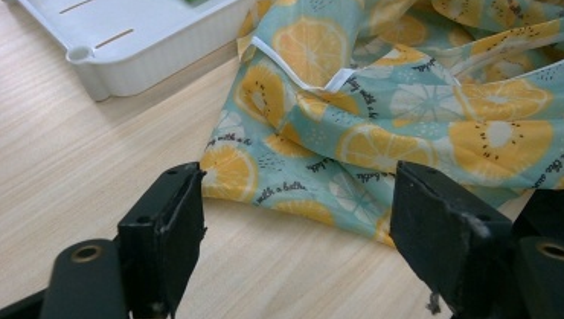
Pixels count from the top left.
Question: depth of the fruit-print cloth bag at column 375, row 107
Answer in a sentence.
Answer: The distance from the camera to the fruit-print cloth bag at column 375, row 107 comes out to 7.4 in.

Question: How far apart are the fruit-print cloth bag at column 375, row 107 and the spot at pixel column 66, row 244 in real space, point to point? Answer in a sentence.
Answer: The distance separating the fruit-print cloth bag at column 375, row 107 and the spot at pixel column 66, row 244 is roughly 7.4 in.

Question: Which is nearer in depth, the spot at pixel column 189, row 228 or the spot at pixel column 255, row 186? Answer in a sentence.
Answer: In the depth comparison of the spot at pixel column 189, row 228 and the spot at pixel column 255, row 186, the closer one is the spot at pixel column 189, row 228.

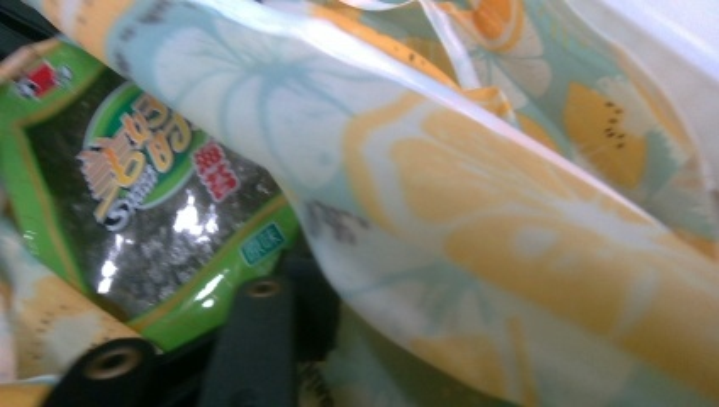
Question: depth of the seaweed packet at column 144, row 221
Answer in a sentence.
Answer: The distance from the camera to the seaweed packet at column 144, row 221 comes out to 4.1 in.

Question: How far apart are the spot at pixel column 114, row 105 and the spot at pixel column 61, row 22 in real space, point to point? Answer in a sentence.
Answer: The distance separating the spot at pixel column 114, row 105 and the spot at pixel column 61, row 22 is roughly 1.5 in.

Question: Which is nearer in depth, the spot at pixel column 61, row 22 or the spot at pixel column 117, row 78? Answer in a sentence.
Answer: In the depth comparison of the spot at pixel column 61, row 22 and the spot at pixel column 117, row 78, the closer one is the spot at pixel column 61, row 22.

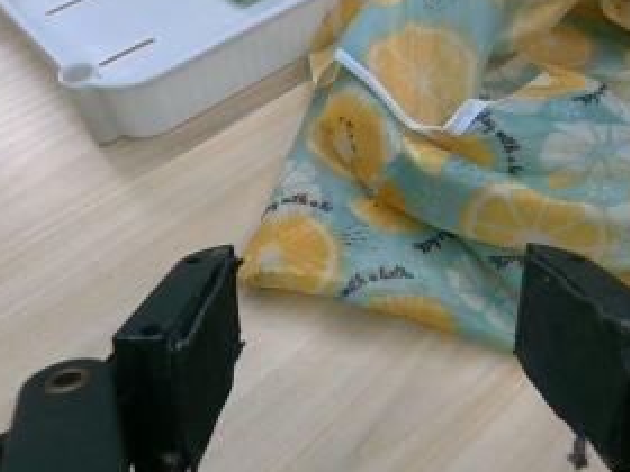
Question: depth of the spot at pixel column 419, row 120
Answer in a sentence.
Answer: The distance from the camera to the spot at pixel column 419, row 120 comes out to 7.7 in.

Question: How far apart are the fruit-print cloth at column 561, row 185 and the spot at pixel column 97, row 133 in real space, point to point? Answer in a sentence.
Answer: The distance separating the fruit-print cloth at column 561, row 185 and the spot at pixel column 97, row 133 is roughly 8.0 in.

Question: Which is nearer in depth, the fruit-print cloth at column 561, row 185 or the spot at pixel column 174, row 118? Answer in a sentence.
Answer: In the depth comparison of the fruit-print cloth at column 561, row 185 and the spot at pixel column 174, row 118, the closer one is the fruit-print cloth at column 561, row 185.

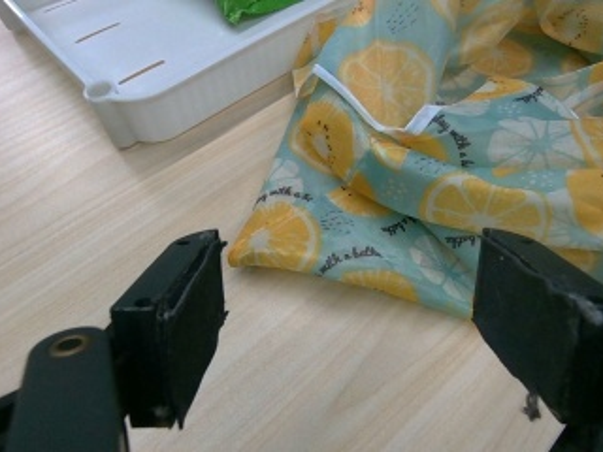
Question: depth of the tray at column 153, row 93
Answer in a sentence.
Answer: The distance from the camera to the tray at column 153, row 93 comes out to 8.5 in.

Question: How far apart are the spot at pixel column 127, row 78 and the tray at column 153, row 93 in real space, point to point? Answer in a sentence.
Answer: The distance separating the spot at pixel column 127, row 78 and the tray at column 153, row 93 is roughly 3.1 in.

